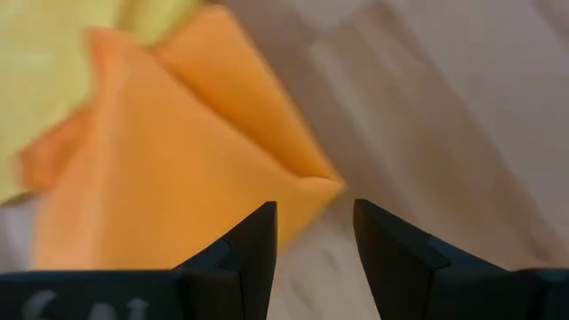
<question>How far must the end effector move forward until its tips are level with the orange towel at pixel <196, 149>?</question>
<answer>The orange towel at pixel <196, 149>: 0.061m.</answer>
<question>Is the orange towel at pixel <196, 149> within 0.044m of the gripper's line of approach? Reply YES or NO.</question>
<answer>NO</answer>
